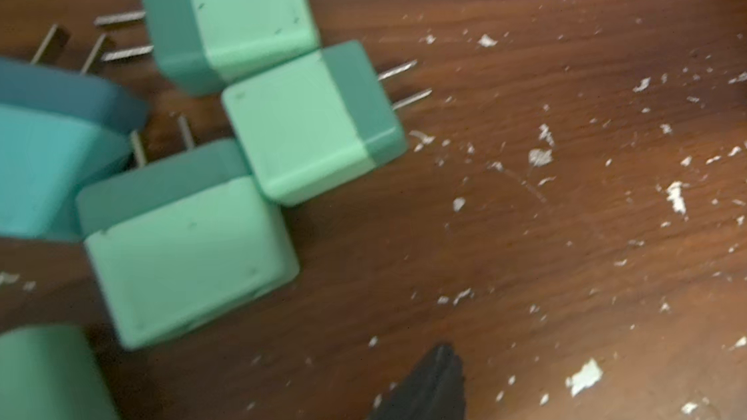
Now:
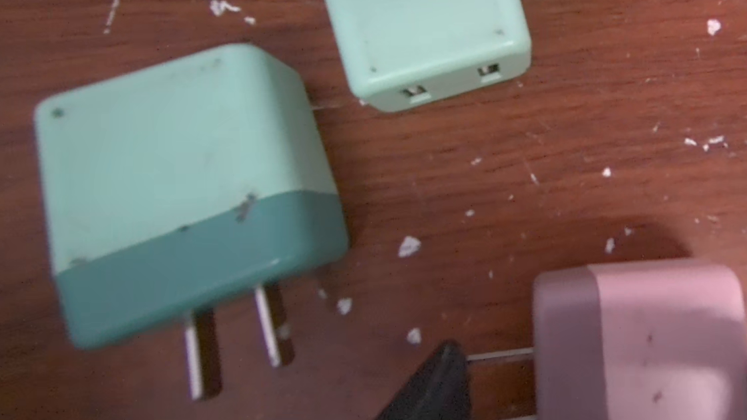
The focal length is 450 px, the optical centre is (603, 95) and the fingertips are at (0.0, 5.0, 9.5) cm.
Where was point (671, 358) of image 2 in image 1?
out of view
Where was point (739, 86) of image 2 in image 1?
[481, 246]
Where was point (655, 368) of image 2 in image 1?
out of view
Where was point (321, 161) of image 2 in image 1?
[102, 401]
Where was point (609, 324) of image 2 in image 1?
out of view
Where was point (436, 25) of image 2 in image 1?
[198, 276]
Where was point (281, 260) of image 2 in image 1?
out of view
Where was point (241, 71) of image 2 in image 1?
[16, 356]
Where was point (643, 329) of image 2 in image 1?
out of view
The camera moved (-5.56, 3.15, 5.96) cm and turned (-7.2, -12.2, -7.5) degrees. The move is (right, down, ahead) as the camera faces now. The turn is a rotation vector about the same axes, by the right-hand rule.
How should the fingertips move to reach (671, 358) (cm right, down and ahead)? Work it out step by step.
In image 1: out of view, so can't triangulate
Depth by eye ≈ 8.7 cm
Right of the camera ≈ 1.3 cm
Down from the camera ≈ 4.7 cm
Offset = (right, down, depth) - fingertips = (1.3, 4.7, 8.7) - (0.0, 5.0, 9.5) = (1.3, -0.3, -0.8) cm
If I closed now, would that point be between the fingertips? yes
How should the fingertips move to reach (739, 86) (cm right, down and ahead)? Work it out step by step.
In image 1: (481, 246)
Lens distortion: small
With the camera's turn undone = (481, 246) rotated by (7.2, 12.2, 7.5) degrees = (568, 171)
Shift in x = 568 - 739 = -171 px
Pixels from centre = 568 - 603 = -35 px
Depth = (focal length × move right - pixels from centre × move ahead) / shift = (450 × (-5.56) - (-35) × 5.96) / (-171) = (-2502 - (-208.6)) / (-171) = -2293.4 / (-171) = 13.4 cm
Right of the camera = (x - centre x) × depth / focal length = (739 - 603) × 13.4 / 450 = 4.0 cm
Down from the camera = (y - centre y) × depth / focal length = (86 - 95) × 13.4 / 450 = -0.3 cm
Offset = (right, down, depth) - fingertips = (4.0, -0.3, 13.4) - (0.0, 5.0, 9.5) = (4.0, -5.3, 3.9) cm
If I closed now, would that point be between the fingertips? no
